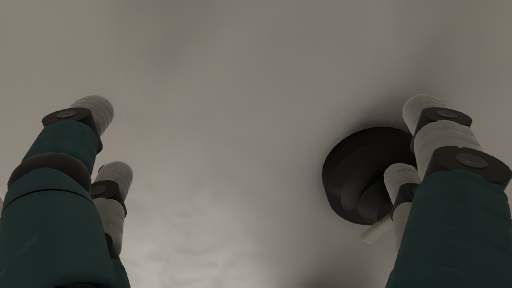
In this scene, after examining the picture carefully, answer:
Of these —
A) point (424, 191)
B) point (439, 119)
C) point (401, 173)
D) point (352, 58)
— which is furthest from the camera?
point (352, 58)

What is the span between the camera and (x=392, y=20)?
14.5 centimetres

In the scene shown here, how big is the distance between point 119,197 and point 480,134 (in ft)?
0.709

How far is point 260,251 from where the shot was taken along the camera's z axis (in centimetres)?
23.9

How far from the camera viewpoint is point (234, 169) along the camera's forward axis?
19.5 cm

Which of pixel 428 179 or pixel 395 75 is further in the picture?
pixel 395 75

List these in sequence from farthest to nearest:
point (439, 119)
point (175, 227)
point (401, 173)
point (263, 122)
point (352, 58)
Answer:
1. point (175, 227)
2. point (263, 122)
3. point (352, 58)
4. point (401, 173)
5. point (439, 119)

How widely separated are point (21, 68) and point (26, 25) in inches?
1.06

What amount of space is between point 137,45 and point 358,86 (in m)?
0.130

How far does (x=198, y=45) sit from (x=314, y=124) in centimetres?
8.5

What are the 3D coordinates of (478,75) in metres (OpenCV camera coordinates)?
(0.129, -0.040, 0.159)

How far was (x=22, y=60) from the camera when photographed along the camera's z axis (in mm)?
159

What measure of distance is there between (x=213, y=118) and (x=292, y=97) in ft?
0.169

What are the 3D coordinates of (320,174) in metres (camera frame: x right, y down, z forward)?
(0.046, 0.022, 0.196)

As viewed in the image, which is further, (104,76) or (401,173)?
(104,76)

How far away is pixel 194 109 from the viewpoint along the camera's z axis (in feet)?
0.566

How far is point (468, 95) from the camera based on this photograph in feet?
0.540

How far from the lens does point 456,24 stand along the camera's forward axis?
0.145m

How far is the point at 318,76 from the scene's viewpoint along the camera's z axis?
0.527 ft

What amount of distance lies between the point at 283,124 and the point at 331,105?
0.032 m

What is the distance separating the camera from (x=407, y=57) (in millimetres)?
154

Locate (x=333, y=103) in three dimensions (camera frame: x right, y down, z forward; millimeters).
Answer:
(48, -25, 169)

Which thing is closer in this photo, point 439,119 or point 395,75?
point 439,119
